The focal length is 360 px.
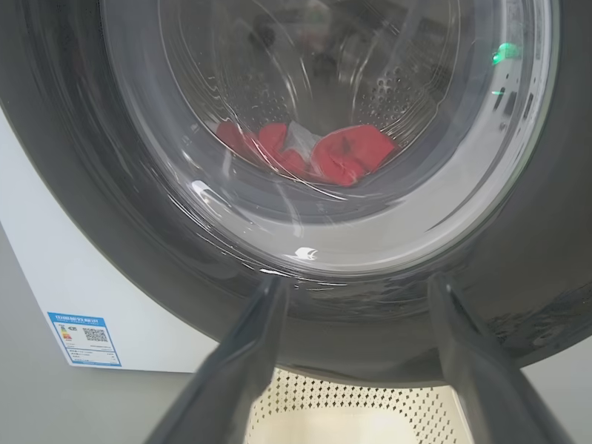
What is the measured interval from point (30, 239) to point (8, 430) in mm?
281

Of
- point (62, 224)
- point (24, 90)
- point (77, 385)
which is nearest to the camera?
point (24, 90)

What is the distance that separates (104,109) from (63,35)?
0.06m

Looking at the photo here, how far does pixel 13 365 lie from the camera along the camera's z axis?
1.923 feet

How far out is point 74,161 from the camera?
13.03 inches

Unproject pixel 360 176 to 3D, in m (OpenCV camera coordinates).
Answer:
(0.075, -0.053, 0.417)

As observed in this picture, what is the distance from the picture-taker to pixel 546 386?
582 millimetres

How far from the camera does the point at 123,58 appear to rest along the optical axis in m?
0.32

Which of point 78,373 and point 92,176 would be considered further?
point 78,373

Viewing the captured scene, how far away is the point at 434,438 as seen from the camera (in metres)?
0.46

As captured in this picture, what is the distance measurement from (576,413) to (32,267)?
0.83m

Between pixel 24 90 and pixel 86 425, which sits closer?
pixel 24 90

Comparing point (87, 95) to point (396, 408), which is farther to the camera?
point (396, 408)

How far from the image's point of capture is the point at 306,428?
0.51 meters

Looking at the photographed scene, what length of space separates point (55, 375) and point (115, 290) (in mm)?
226

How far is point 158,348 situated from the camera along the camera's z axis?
53.4 cm

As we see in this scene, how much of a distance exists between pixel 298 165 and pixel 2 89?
9.97 inches

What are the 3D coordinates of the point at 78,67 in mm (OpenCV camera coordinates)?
(-166, -119, 304)

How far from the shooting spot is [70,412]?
0.53 m

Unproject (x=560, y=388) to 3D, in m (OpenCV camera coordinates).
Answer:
(0.480, 0.307, 0.582)

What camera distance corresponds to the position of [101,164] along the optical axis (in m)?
0.34

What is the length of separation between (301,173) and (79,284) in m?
0.29

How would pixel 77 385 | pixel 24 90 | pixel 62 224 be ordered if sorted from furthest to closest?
pixel 77 385 > pixel 62 224 > pixel 24 90
